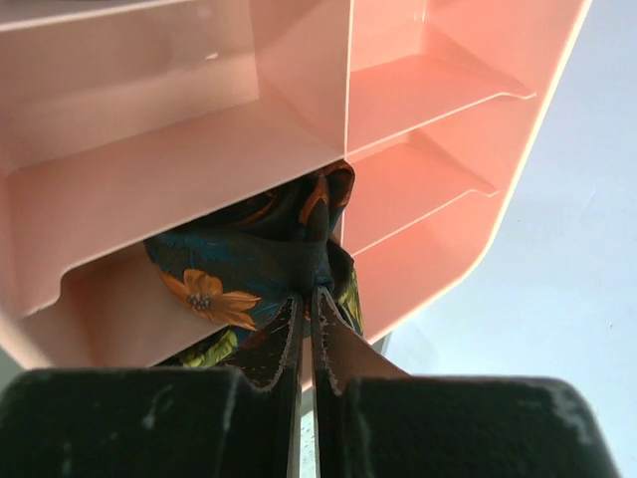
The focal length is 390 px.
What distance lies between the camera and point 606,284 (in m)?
0.280

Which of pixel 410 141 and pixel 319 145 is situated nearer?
pixel 319 145

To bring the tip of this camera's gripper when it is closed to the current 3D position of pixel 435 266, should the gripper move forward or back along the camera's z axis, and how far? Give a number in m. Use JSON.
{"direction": "forward", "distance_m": 0.111}

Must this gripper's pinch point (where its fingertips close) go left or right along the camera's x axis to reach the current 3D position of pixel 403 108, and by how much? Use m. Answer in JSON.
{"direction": "right", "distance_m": 0.042}

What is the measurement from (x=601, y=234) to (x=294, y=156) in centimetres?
24.3

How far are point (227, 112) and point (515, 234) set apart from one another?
0.260 m

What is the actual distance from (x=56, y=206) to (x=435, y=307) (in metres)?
0.385

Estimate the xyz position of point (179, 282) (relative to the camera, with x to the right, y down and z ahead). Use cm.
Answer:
(-5.5, 1.6, 15.4)

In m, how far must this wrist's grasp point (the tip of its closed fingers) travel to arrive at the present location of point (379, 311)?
0.099

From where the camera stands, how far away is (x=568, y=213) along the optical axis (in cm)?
28.3

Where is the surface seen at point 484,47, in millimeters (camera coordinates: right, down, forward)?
(87, -102, 202)

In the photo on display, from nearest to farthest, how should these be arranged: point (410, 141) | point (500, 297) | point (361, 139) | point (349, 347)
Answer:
point (349, 347) < point (361, 139) < point (410, 141) < point (500, 297)

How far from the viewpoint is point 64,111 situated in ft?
0.470

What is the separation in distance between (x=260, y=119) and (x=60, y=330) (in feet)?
0.368

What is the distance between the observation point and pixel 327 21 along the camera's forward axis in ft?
0.416

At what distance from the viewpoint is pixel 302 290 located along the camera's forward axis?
0.137m

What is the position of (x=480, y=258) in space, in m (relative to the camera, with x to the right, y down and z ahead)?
(0.109, 0.011, 0.261)

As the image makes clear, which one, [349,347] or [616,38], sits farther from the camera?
[616,38]

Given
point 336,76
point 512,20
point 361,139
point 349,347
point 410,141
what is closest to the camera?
point 349,347

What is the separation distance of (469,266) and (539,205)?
0.299 ft

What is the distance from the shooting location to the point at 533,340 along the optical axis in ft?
1.135

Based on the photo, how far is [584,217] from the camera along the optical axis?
27.6cm

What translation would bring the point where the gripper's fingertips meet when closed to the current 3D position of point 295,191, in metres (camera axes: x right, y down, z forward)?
(-0.006, -0.040, 0.007)

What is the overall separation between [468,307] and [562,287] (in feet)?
0.338

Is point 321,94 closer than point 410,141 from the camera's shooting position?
Yes

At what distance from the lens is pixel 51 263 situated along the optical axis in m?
0.113

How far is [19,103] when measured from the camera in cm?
13.4
